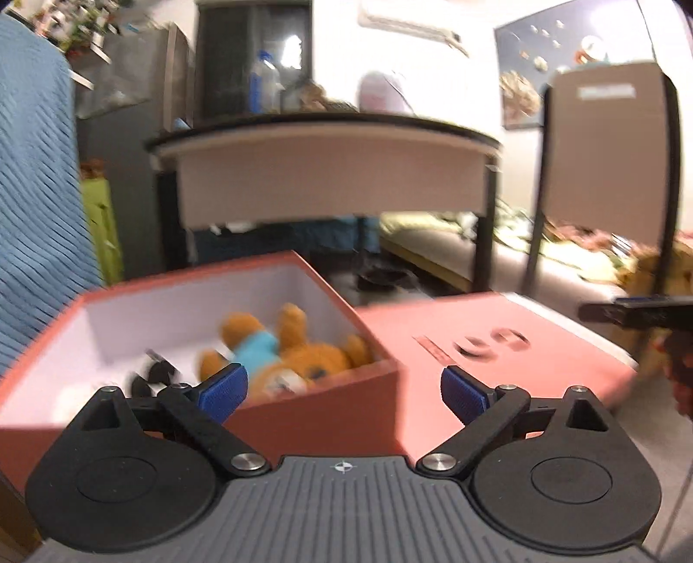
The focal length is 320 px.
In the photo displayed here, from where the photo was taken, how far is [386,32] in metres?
2.029

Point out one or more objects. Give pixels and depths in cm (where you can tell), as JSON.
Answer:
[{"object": "salmon-pink box", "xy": [303, 403], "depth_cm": 17.0}, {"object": "blue textured blanket", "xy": [35, 195]}, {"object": "small black-and-white plush", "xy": [152, 375], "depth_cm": 28.3}, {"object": "blue shirt", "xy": [255, 351], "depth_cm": 30.4}]

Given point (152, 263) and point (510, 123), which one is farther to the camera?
point (510, 123)

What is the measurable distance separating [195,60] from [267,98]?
2010 millimetres

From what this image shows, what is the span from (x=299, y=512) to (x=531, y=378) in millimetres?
333

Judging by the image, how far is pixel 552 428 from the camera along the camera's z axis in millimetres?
66

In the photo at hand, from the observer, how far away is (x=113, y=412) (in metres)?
0.077

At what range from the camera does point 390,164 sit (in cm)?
60.2

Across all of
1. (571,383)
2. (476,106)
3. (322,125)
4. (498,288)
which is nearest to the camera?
(571,383)

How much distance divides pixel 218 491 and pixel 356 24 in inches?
114.13

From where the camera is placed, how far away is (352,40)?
6.593ft

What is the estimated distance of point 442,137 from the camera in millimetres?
550

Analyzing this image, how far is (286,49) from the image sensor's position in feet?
6.656

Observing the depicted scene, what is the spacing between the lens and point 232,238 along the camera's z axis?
3.921 feet

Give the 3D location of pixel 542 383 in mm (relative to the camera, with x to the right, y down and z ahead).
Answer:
(209, 98, 287)

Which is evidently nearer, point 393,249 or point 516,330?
point 516,330

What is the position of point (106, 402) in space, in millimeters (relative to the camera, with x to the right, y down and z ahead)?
(-73, 35, 76)

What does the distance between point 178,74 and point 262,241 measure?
1426 mm
